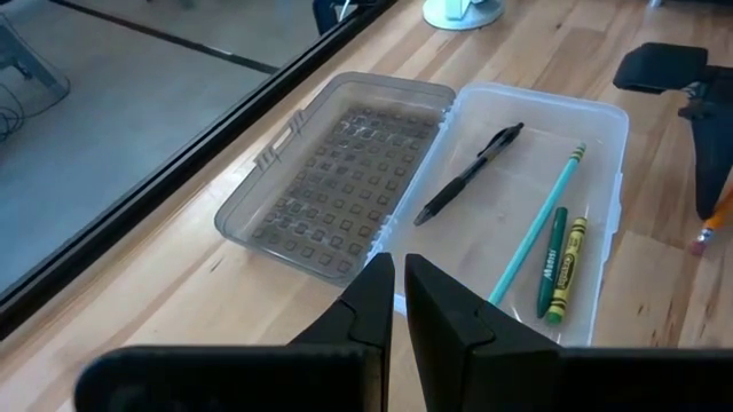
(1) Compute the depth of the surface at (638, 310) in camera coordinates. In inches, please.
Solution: roughly 9.0 in
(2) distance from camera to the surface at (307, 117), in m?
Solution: roughly 0.363 m
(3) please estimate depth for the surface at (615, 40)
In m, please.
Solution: roughly 0.397 m
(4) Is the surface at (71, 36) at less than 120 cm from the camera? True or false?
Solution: false
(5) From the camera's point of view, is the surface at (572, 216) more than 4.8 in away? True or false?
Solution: true
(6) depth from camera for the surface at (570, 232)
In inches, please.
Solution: roughly 10.2 in
